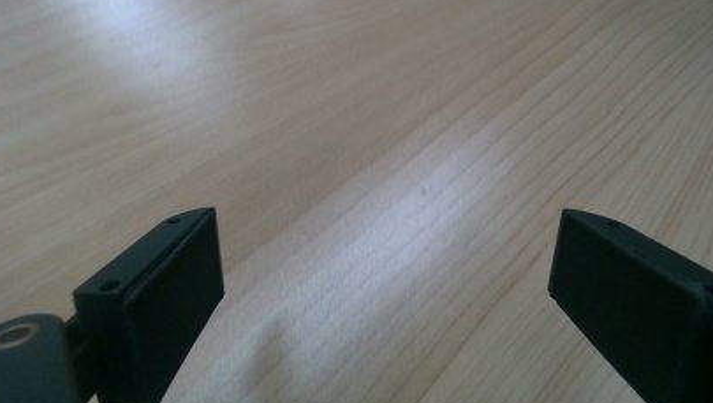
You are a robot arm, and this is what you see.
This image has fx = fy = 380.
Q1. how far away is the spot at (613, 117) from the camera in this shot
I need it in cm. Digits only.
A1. 18.1

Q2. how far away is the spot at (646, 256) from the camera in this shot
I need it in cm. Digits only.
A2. 7.1

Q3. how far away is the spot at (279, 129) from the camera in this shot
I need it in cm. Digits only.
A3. 17.5

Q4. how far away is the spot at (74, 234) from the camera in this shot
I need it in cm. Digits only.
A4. 14.6

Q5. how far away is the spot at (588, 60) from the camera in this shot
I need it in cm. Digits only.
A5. 20.3

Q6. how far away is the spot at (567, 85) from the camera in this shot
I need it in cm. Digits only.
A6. 19.2

